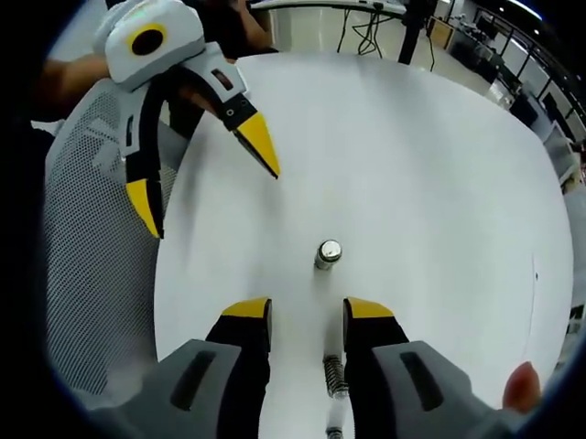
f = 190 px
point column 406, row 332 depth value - 5.4 in
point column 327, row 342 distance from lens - 5.5 in
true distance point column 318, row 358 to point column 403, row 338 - 4.2 in
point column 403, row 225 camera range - 6.8 in
